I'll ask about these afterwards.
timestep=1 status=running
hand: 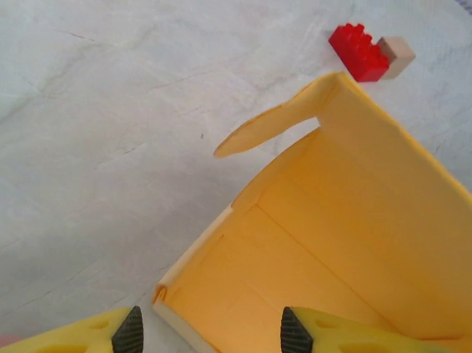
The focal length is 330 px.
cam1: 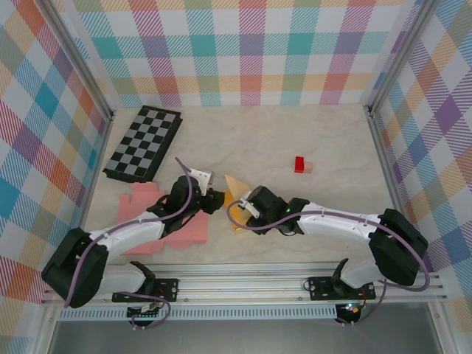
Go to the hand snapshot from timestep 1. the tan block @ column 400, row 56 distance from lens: 32.6 centimetres
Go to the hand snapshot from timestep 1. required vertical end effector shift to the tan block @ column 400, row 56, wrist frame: up by 6.1 centimetres
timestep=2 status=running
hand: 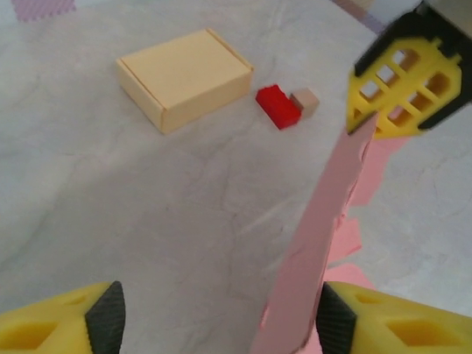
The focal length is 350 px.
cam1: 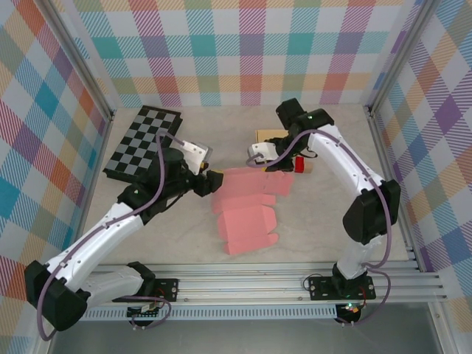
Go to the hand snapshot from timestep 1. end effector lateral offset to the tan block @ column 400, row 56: right by 19.2 centimetres
